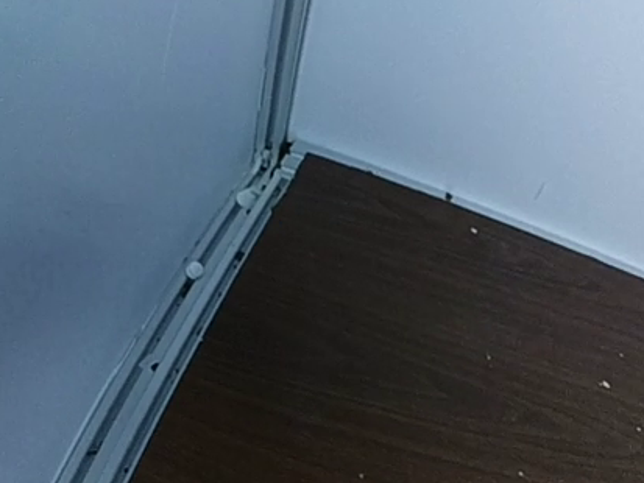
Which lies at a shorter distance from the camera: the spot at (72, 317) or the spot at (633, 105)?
The spot at (72, 317) sits closer.
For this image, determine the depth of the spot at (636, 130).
Somewhere near 18.4 in.
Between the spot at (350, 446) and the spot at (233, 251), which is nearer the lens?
It's the spot at (350, 446).
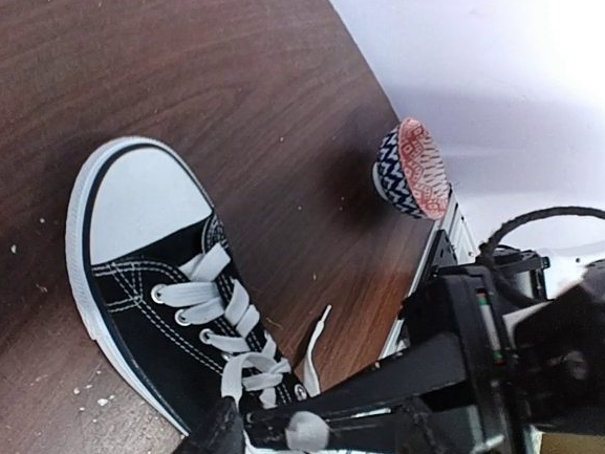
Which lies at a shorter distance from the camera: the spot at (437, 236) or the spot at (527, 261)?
The spot at (527, 261) sits closer.
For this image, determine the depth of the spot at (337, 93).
Somewhere near 14.4 in.
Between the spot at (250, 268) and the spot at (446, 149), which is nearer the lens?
It's the spot at (250, 268).
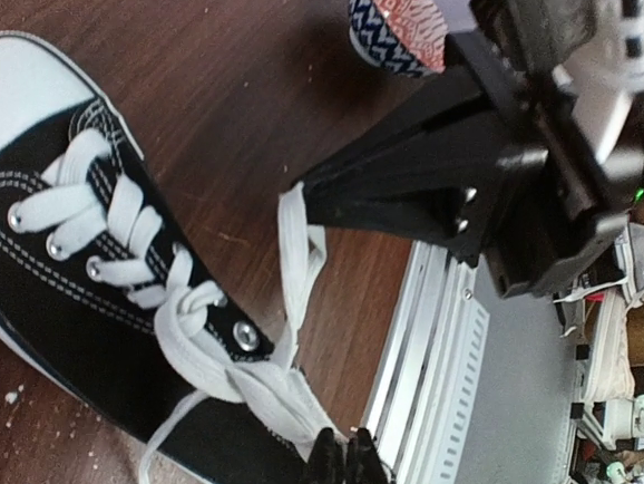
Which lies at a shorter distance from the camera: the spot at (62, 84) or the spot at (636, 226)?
The spot at (62, 84) sits closer.
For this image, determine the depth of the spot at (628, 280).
Somewhere near 17.5 in.
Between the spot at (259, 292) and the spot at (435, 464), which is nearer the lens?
It's the spot at (259, 292).
